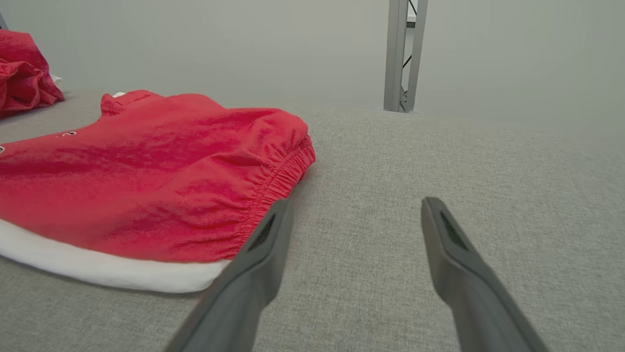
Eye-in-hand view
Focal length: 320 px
<question>I'd like to know which is nearer the camera: pixel (455, 80) or pixel (152, 243).</question>
<answer>Pixel (152, 243).</answer>
<question>How far away from the viewer does pixel (148, 234) sit (mm)?</question>
<answer>198 mm.</answer>
<question>Which is at a greater distance from the camera, pixel (184, 307) or pixel (338, 197)?</question>
<answer>Pixel (338, 197).</answer>
<question>Give the depth of pixel (305, 247) relative to the camera. Measure in mm.</question>
<answer>206 mm.</answer>
<question>Please report the distance between the lens and pixel (181, 245). Measure in mm.</question>
<answer>191 mm.</answer>
